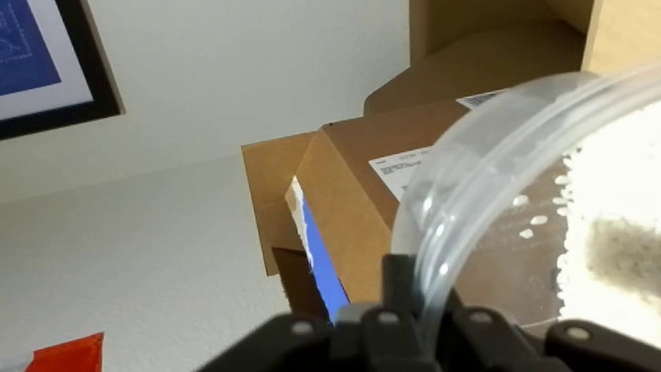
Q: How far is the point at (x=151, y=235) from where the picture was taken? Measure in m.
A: 1.171 meters
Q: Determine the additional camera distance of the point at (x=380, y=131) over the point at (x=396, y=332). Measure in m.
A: 0.560 meters
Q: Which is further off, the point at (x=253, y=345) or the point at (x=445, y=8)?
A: The point at (x=445, y=8)
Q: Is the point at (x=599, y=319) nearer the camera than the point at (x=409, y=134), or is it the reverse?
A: The point at (x=599, y=319)
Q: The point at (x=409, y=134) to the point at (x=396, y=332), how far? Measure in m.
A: 0.558 meters
